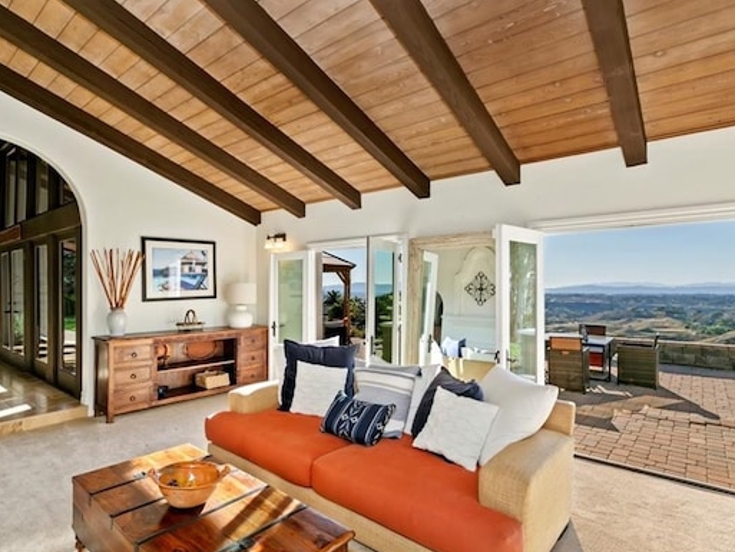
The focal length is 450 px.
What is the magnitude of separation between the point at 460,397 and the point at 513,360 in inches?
60.8

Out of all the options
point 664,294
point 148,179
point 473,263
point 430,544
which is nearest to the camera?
point 430,544

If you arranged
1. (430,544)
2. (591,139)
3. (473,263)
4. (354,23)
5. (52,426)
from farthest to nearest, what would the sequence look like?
(473,263), (52,426), (591,139), (354,23), (430,544)

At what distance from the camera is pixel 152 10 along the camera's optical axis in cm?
293

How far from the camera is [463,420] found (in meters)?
2.56

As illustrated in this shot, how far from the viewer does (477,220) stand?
441 cm

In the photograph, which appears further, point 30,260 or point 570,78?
point 30,260

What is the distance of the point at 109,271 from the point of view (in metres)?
4.88

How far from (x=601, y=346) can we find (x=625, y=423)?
225 centimetres

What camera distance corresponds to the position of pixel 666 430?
449cm

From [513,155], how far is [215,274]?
407 cm

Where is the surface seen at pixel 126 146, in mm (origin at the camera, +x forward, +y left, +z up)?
(4778, 2603, 1390)

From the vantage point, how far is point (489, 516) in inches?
78.3

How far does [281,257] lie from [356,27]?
3694 millimetres

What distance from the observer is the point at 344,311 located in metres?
8.18

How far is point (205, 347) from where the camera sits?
5748 millimetres

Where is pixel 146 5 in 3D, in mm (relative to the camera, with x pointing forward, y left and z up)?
(2891, 1437, 1759)

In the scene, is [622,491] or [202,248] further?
[202,248]

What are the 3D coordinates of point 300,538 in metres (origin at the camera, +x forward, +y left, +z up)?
(1.76, 0.27, -1.03)

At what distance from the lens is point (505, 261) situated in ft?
12.5

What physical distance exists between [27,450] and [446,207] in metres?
4.37

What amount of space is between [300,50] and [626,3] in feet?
6.28

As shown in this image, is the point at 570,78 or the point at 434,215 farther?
the point at 434,215
